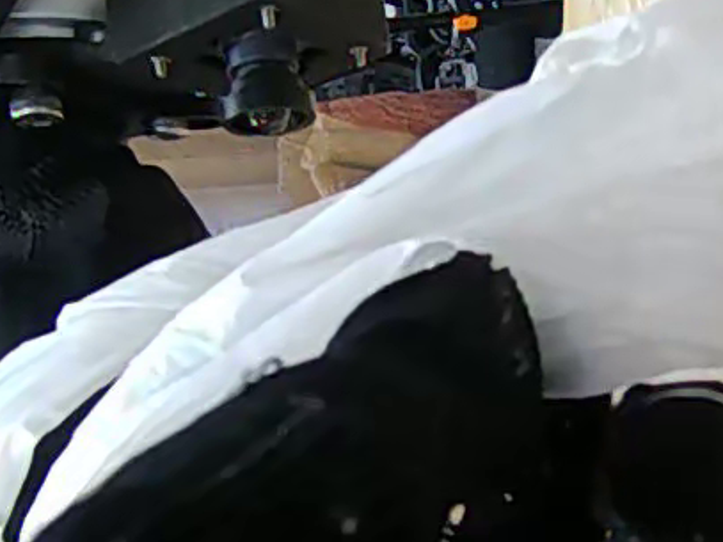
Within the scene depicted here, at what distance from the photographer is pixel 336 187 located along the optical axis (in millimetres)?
1044

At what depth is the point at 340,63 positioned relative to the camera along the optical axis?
0.651 ft

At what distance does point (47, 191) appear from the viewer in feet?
0.68

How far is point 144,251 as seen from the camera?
0.20 meters

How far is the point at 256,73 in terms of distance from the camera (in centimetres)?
19.1

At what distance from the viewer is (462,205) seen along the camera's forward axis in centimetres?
12.4

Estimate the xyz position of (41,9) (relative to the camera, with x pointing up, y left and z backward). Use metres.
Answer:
(0.049, 0.061, -0.198)

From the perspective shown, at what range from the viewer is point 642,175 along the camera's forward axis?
122 millimetres

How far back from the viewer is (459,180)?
0.12 meters

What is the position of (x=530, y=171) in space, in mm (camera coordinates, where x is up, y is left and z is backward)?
(12, -22, -124)

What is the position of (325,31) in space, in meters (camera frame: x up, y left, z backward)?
(0.044, 0.006, -0.188)

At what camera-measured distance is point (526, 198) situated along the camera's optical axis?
123 millimetres
